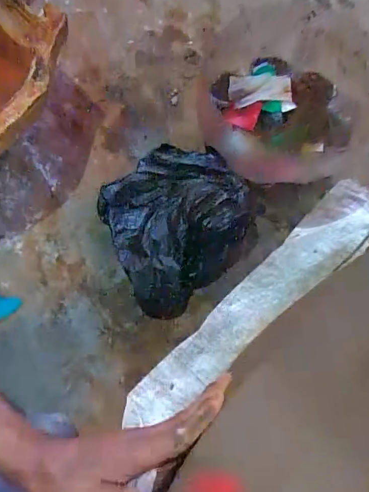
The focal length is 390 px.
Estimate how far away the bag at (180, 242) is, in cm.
55.6
